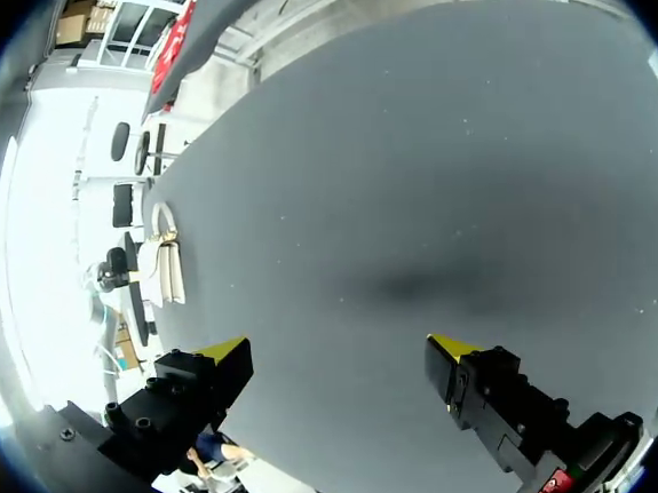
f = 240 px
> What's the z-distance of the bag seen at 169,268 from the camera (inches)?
16.9
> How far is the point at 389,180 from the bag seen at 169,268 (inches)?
18.3
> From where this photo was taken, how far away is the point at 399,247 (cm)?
18.3
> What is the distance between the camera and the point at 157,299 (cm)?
42.5
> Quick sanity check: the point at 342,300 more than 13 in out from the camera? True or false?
false
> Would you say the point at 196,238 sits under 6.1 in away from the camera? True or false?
false
